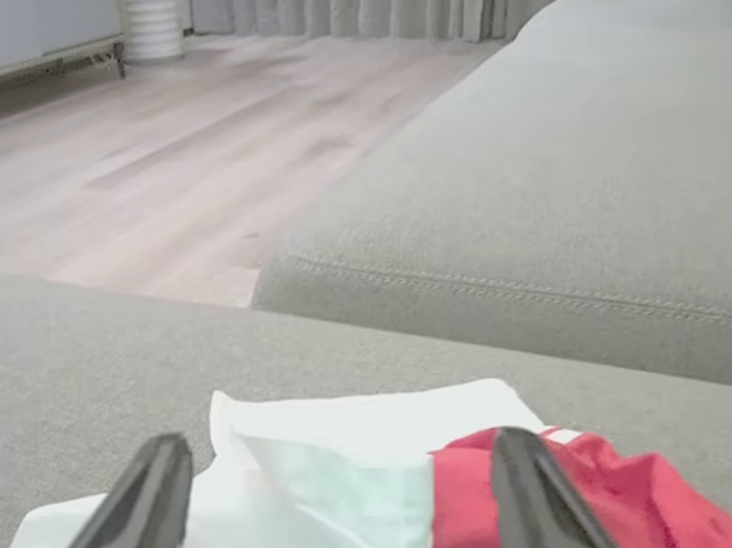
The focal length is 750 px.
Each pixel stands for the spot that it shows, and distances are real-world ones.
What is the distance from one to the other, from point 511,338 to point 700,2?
4.664 feet

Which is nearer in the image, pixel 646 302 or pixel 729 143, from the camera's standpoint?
pixel 646 302

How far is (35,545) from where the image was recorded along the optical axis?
0.708ft

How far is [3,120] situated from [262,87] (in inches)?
36.12

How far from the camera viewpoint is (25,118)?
2604 millimetres

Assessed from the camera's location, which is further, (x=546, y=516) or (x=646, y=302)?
(x=646, y=302)

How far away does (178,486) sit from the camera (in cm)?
9.7

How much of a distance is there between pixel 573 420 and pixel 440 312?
238 mm

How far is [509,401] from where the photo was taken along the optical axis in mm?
309

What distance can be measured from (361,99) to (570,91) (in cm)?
179.5

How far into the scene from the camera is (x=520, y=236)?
57.1cm

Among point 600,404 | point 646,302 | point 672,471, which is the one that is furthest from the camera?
point 646,302

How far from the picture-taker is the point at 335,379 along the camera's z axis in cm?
35.3

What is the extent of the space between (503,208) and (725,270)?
6.56 inches

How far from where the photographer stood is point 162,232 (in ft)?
5.198

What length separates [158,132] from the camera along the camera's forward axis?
2.335 m

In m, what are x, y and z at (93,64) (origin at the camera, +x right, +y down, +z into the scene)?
(-1.183, -0.899, 3.362)

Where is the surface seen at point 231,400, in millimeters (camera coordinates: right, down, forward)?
(-61, 57, 334)

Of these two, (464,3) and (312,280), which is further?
(464,3)

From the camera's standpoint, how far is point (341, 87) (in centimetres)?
284.9

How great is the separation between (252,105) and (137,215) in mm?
1055

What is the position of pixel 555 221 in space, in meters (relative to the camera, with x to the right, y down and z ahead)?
(0.142, -0.037, 0.582)

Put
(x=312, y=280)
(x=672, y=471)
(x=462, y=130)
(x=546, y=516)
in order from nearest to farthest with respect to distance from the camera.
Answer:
(x=546, y=516) → (x=672, y=471) → (x=312, y=280) → (x=462, y=130)
